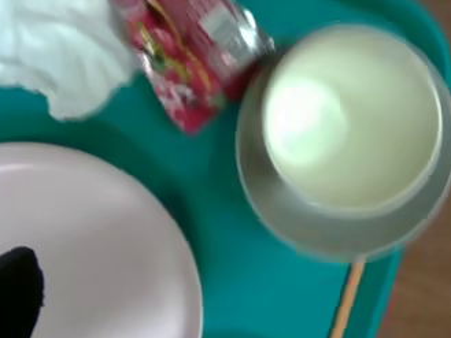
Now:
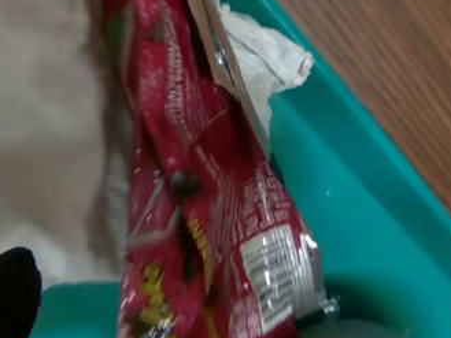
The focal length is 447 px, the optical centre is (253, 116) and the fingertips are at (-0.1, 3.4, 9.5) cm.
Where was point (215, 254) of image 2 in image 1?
[178, 21]
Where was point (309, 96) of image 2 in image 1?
out of view
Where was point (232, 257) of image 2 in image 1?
[195, 26]
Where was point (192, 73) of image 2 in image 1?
out of view
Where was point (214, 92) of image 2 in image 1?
out of view
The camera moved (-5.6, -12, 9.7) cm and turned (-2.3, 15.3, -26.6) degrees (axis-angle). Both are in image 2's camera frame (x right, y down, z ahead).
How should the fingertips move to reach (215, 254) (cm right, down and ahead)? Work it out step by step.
Same point in image 1: (178, 21)
Lens distortion: small
With the camera's turn undone = (178, 21) rotated by (2.3, -15.3, 26.6) degrees = (111, -59)
Disparity in y = -59 - 254 = -313 px
Pixels from centre = -59 - 116 = -175 px
Depth = (focal length · move down - pixels from centre · move ahead) / disparity = (447 · (-12) - (-175) · 9.7) / (-313) = (-5364 - (-1697.5)) / (-313) = -3666.5 / (-313) = 11.7 cm
Right of the camera = (x - centre x) · depth / focal length = (215 - 253) · 11.7 / 447 = -1.0 cm
Down from the camera = (y - centre y) · depth / focal length = (254 - 116) · 11.7 / 447 = 3.6 cm
Offset = (right, down, depth) - fingertips = (-1.0, 3.6, 11.7) - (-0.1, 3.4, 9.5) = (-0.9, 0.2, 2.2) cm
Between the fingers? no
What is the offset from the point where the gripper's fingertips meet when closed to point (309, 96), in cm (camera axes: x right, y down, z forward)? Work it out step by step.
Same point in image 1: out of view, so can't triangulate
Estimated depth ≈ 14.8 cm
Right of the camera = (x - centre x) · depth / focal length = (309 - 253) · 14.8 / 447 = 1.9 cm
Down from the camera = (y - centre y) · depth / focal length = (96 - 116) · 14.8 / 447 = -0.7 cm
Offset = (right, down, depth) - fingertips = (1.9, -0.7, 14.8) - (-0.1, 3.4, 9.5) = (2.0, -4.1, 5.3) cm
Between the fingers? no
